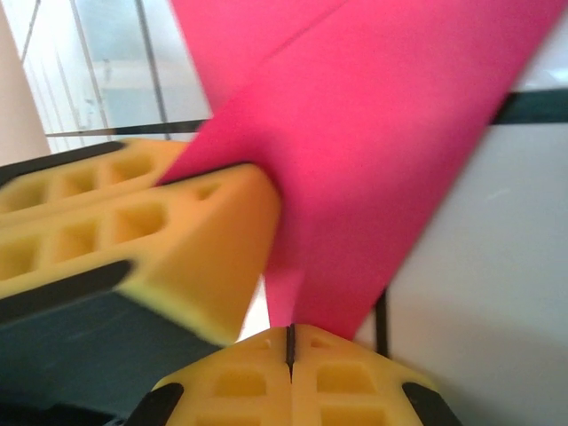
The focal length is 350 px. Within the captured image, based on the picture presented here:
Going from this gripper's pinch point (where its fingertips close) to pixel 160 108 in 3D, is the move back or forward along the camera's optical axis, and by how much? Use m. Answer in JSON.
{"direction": "forward", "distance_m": 0.044}

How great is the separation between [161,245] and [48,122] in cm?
49.9

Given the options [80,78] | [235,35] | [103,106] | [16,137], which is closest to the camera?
[235,35]

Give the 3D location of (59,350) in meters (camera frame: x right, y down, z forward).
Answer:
(-0.037, 0.022, 0.058)

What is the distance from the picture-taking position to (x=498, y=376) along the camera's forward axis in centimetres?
5.7

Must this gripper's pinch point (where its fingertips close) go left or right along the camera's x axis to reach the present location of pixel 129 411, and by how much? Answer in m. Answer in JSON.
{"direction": "left", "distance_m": 0.037}

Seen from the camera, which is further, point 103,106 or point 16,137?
point 16,137

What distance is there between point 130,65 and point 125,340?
129 mm

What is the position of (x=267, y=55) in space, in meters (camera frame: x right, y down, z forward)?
(-0.004, -0.035, 0.076)

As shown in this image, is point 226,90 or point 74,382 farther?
point 226,90

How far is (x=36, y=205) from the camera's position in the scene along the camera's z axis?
0.267ft

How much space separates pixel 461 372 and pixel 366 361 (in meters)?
0.017

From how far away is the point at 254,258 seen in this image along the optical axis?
0.258 ft

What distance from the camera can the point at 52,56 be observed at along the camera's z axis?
0.286 metres

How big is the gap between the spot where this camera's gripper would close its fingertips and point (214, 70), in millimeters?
77

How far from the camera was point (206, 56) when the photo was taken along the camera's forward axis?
9.4cm

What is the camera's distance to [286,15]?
2.70 inches

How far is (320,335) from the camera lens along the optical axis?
82mm

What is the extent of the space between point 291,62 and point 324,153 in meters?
0.018

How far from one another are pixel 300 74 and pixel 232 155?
2.2cm

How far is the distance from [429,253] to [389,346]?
2.6 cm

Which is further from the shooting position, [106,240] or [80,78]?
[80,78]

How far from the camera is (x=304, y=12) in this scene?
65mm

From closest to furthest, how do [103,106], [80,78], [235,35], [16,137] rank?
[235,35], [103,106], [80,78], [16,137]

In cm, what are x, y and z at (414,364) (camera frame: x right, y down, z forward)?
(2.6, 3.0, 7.0)

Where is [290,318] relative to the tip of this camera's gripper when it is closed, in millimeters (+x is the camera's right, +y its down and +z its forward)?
(0, -6, 5)

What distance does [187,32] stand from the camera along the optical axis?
96 millimetres
